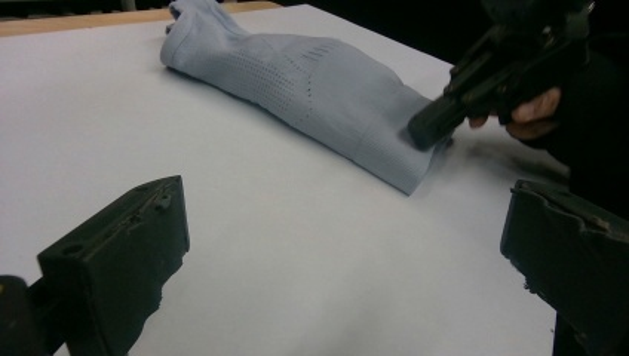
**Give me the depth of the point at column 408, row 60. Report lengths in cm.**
50.8 cm.

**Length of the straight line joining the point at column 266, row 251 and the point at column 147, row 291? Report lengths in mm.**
117 mm.

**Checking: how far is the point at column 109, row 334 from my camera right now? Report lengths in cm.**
6.2 cm.

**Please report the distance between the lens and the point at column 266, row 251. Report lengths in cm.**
18.8 cm.

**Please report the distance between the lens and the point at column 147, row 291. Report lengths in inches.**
2.9 in.

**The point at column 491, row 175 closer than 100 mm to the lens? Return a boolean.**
False

